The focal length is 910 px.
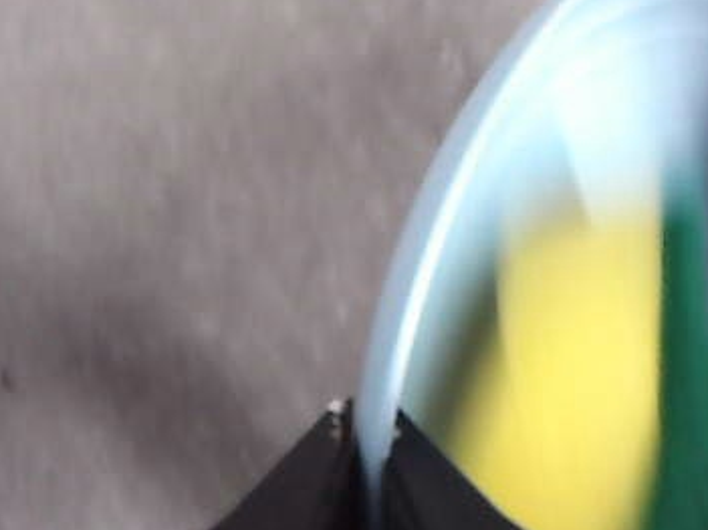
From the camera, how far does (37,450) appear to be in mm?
281

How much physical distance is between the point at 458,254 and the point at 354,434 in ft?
0.14

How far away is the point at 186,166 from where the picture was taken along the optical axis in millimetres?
339

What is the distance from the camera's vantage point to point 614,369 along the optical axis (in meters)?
0.18

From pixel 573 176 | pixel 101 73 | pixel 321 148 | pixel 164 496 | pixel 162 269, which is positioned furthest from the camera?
pixel 321 148

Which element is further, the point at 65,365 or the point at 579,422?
the point at 65,365

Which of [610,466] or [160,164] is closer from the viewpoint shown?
[610,466]

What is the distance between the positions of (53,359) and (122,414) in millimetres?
28

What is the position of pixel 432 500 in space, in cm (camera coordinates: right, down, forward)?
(0.8, 2.5, 9.9)

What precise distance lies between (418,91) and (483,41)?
0.05 meters

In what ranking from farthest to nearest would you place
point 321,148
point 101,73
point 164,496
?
point 321,148, point 101,73, point 164,496

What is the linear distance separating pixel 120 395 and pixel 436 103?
190 mm

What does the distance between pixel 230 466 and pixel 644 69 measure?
191 millimetres

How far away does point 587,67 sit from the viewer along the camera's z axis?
0.16 metres

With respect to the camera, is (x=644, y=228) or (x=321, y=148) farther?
(x=321, y=148)

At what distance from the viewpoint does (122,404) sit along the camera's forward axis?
0.30 metres

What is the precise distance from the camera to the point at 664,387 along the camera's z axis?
0.604ft

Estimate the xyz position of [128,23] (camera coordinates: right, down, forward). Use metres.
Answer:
(-0.087, -0.094, 0.355)

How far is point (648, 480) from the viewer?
181mm

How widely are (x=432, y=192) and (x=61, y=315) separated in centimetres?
20.6

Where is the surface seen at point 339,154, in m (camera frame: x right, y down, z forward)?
(-0.006, -0.045, 0.369)

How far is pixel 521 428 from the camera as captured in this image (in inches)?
6.40

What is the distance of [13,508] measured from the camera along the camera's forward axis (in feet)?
0.90
